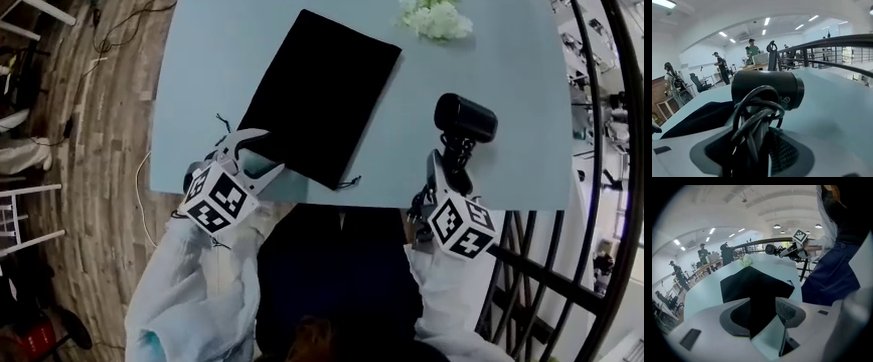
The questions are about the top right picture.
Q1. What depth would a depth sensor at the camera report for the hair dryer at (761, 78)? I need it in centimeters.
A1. 11.3

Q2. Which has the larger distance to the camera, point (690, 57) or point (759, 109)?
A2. point (690, 57)

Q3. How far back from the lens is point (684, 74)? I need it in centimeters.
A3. 214.3

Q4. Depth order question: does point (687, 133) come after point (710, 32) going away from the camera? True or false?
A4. False

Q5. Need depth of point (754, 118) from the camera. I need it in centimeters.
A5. 7.7

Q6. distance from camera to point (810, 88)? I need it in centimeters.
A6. 36.0

